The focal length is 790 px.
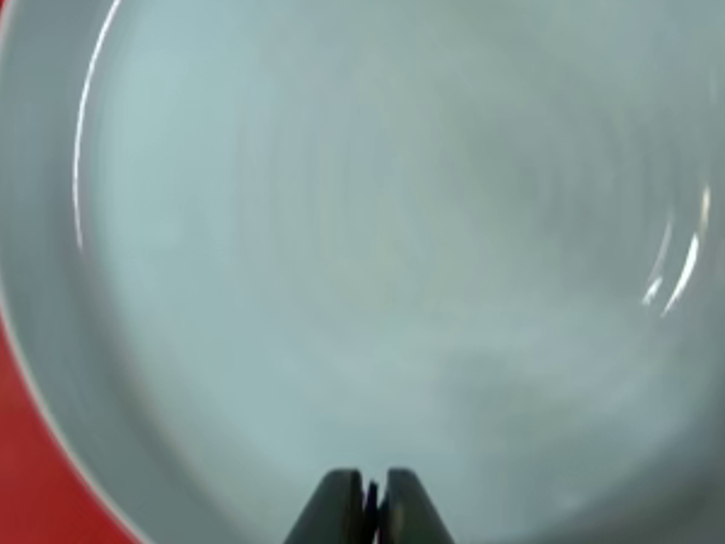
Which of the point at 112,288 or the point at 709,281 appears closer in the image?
the point at 112,288

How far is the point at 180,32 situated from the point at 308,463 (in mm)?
88

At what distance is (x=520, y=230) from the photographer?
165 millimetres

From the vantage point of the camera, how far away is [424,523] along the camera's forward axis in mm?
78

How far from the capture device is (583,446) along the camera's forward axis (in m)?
0.171

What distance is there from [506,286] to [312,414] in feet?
0.158

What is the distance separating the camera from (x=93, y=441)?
14.2 centimetres

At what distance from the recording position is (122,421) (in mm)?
146

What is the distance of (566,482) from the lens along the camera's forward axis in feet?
0.557

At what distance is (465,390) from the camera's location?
0.166 meters

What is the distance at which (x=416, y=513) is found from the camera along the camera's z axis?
0.080m

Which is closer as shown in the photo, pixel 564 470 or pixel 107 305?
pixel 107 305

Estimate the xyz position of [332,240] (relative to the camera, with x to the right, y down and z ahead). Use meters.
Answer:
(-0.006, -0.006, 0.158)

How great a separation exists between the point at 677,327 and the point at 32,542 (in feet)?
0.459

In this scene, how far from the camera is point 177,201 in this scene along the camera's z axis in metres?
0.151

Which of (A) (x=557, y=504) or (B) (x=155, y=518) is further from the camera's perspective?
(A) (x=557, y=504)

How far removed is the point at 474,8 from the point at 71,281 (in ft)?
0.315

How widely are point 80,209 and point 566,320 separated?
10.1 centimetres

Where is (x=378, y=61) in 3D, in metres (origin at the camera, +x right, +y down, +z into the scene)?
(0.003, -0.043, 0.157)

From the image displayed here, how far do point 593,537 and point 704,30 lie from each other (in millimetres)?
112

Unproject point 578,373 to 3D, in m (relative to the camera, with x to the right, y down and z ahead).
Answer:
(0.047, 0.022, 0.170)
